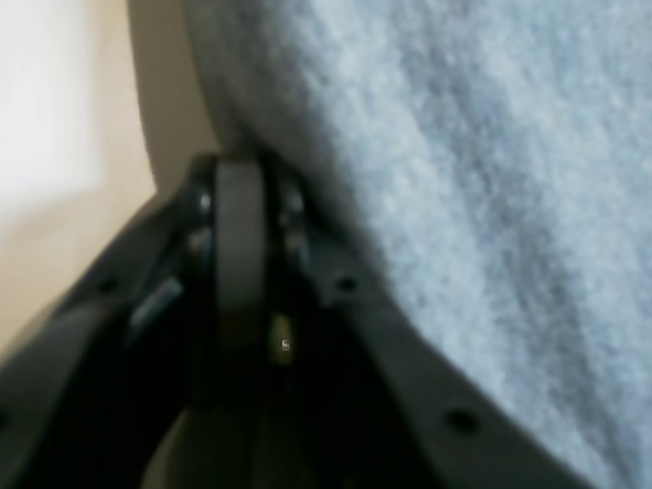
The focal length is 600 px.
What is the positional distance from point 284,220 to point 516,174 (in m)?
0.062

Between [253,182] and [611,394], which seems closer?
[253,182]

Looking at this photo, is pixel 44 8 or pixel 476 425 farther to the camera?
pixel 44 8

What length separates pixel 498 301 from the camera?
141 mm

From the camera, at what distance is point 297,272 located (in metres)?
0.097

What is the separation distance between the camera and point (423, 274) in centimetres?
12.1

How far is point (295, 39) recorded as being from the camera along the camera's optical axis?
0.108 m

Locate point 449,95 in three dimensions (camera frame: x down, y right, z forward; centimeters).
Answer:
(-3.2, 2.6, 13.3)

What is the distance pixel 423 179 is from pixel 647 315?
2.90 inches

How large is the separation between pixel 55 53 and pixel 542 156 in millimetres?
107

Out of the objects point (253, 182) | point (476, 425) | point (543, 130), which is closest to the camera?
point (476, 425)

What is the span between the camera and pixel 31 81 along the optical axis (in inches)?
4.31

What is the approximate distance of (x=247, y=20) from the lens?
10.8 centimetres

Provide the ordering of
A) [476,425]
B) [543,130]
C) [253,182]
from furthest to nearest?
[543,130]
[253,182]
[476,425]

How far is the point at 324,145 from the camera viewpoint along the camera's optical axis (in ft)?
0.361

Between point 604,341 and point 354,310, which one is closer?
point 354,310

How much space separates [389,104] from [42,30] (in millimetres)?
71

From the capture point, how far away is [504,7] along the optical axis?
14.3 cm

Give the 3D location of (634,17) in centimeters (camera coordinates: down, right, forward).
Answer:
(-6.0, 8.0, 16.9)

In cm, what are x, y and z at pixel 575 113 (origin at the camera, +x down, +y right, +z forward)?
(-3.2, 6.0, 15.6)

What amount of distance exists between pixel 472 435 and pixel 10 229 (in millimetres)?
87

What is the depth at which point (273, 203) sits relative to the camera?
0.107 metres

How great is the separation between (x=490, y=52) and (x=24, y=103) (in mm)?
100
